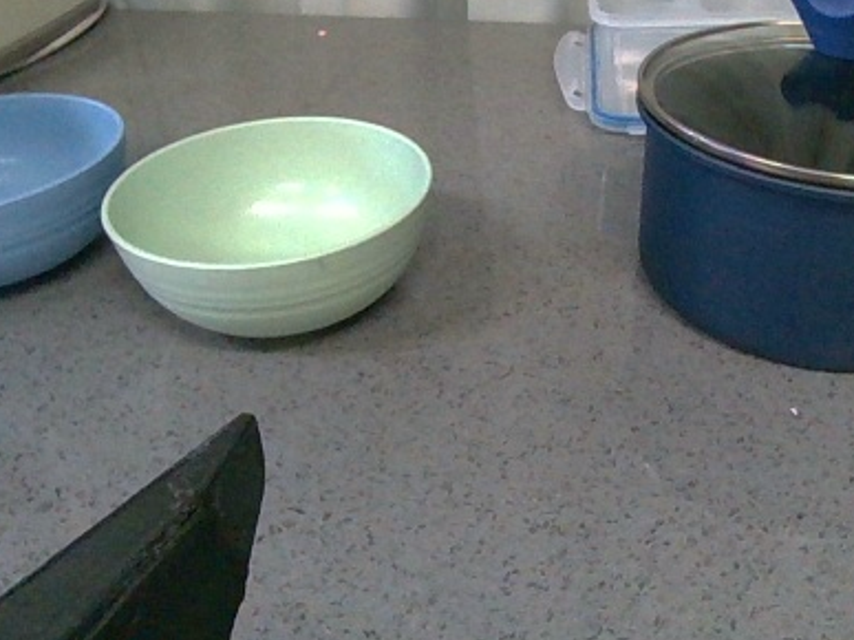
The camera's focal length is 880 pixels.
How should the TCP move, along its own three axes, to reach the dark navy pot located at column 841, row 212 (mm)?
97 millimeters right, then 73 millimeters down, then 192 millimeters forward
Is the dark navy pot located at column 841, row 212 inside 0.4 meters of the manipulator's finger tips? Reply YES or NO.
YES
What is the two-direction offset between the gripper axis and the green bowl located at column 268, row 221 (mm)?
137 millimeters left, then 132 millimeters down
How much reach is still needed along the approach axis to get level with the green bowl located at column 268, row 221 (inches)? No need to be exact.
12 inches
